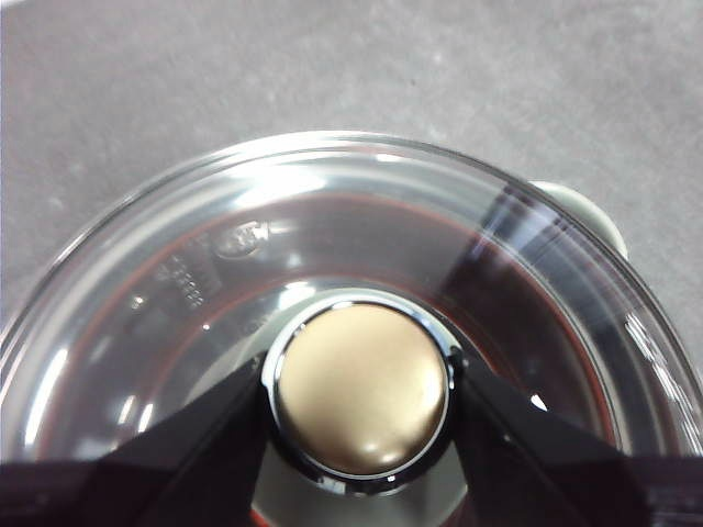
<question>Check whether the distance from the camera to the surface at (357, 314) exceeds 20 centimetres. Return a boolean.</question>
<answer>false</answer>
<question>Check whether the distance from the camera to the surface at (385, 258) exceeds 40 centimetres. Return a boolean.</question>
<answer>false</answer>
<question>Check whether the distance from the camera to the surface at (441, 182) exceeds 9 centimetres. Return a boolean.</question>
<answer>true</answer>
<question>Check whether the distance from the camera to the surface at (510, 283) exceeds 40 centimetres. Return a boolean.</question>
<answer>false</answer>
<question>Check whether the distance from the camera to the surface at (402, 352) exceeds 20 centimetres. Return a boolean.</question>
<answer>false</answer>
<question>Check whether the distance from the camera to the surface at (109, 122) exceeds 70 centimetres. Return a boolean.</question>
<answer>false</answer>
